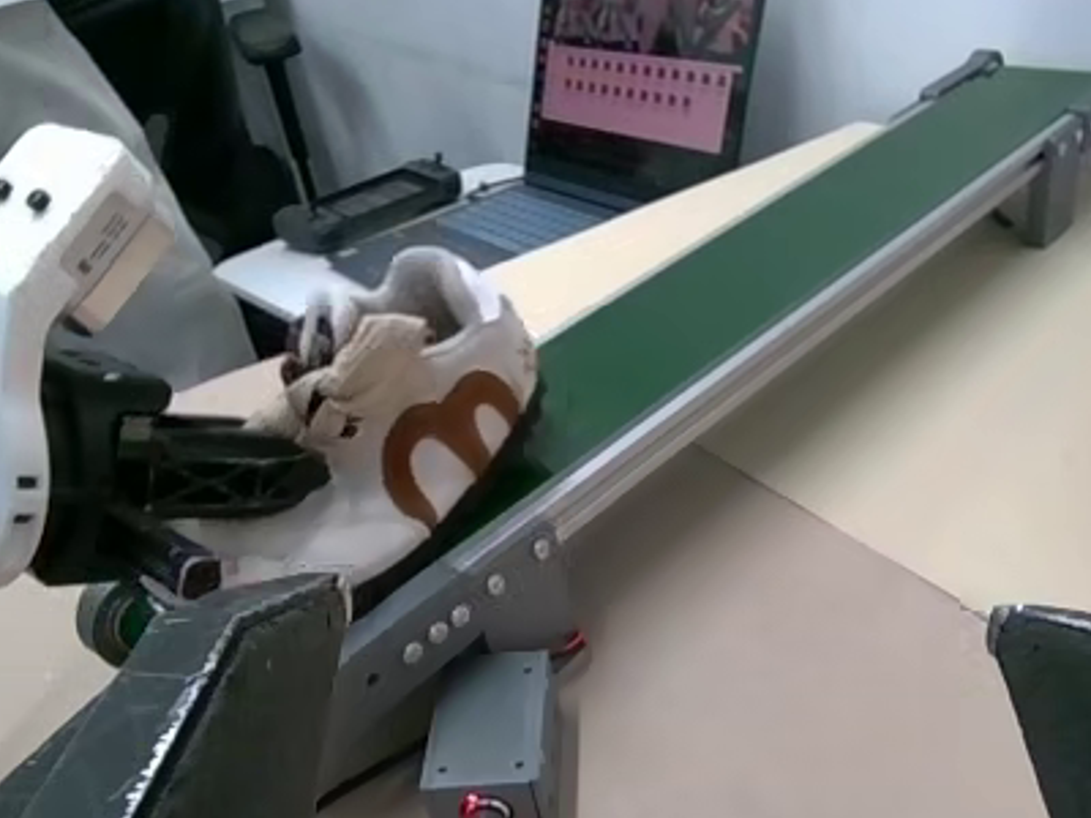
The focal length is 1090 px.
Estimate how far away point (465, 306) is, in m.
0.38
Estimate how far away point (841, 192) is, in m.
0.56
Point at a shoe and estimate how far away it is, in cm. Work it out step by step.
Pixel: (407, 391)
Opposite edges: (283, 370), (451, 510)
Apparent size = √((451 − 283)² + (510 − 370)²) = 219 px
True size ≈ 7.2 cm
Depth = focal length × true size ÷ apparent size = 1090 × 7.2 ÷ 219 = 35.8 cm
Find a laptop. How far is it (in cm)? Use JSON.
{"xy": [645, 64], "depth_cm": 96.3}
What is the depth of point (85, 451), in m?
0.28
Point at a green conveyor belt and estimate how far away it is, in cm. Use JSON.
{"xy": [615, 364], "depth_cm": 44.9}
